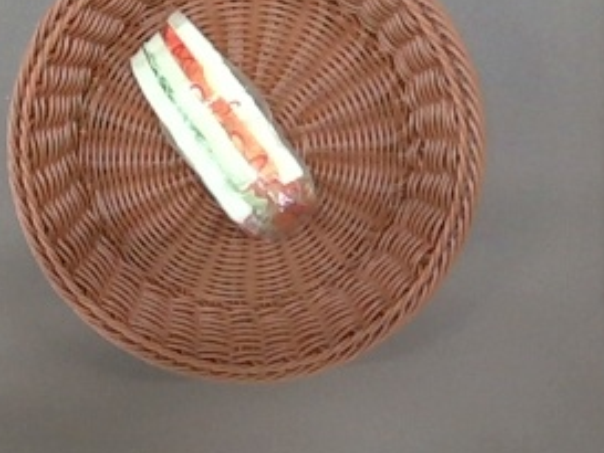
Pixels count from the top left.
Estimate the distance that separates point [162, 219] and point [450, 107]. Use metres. Somewhere around 0.201 metres.
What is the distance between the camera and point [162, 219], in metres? Somewhere near 0.578 metres.
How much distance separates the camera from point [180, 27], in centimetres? The depth is 52.2 centimetres.
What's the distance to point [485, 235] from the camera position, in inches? I'd estimate 23.9 inches.
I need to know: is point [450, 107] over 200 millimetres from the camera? yes
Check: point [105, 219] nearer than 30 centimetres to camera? no
